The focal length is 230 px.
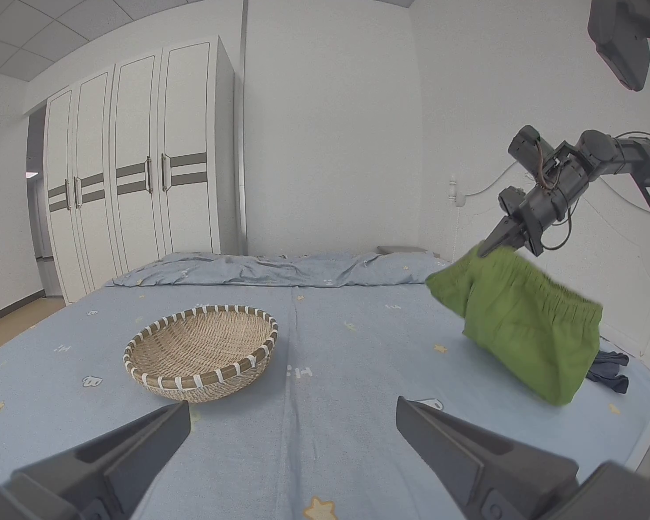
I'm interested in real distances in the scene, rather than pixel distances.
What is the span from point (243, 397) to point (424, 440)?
32.8 cm

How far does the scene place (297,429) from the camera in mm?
259

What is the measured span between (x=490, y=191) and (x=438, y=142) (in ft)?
2.446

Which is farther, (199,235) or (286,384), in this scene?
(199,235)

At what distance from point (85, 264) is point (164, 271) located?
1138mm

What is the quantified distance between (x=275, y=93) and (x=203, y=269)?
1642 millimetres

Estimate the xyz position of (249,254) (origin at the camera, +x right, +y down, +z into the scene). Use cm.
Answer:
(-64.5, -5.7, 190.3)

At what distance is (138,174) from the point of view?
3.805ft

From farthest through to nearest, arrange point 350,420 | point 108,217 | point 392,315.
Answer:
point 108,217 → point 392,315 → point 350,420

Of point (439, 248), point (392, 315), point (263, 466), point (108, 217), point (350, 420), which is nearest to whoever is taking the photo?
point (263, 466)

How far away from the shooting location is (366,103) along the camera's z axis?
1802mm

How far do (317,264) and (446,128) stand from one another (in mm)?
1472

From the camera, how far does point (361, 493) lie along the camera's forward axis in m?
0.173

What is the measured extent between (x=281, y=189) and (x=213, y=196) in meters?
0.667

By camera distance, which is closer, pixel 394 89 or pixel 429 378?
pixel 429 378

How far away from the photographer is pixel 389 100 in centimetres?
181.6

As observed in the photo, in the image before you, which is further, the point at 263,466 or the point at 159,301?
the point at 159,301

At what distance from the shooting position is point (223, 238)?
1.423 metres

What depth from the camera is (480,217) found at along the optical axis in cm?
122.1

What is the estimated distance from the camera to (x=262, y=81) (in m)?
1.638

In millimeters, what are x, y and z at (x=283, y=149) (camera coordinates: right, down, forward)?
(-322, -917, 1783)

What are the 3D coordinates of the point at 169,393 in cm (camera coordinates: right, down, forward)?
(-20.6, 17.6, 22.8)

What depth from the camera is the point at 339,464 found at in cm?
21.1
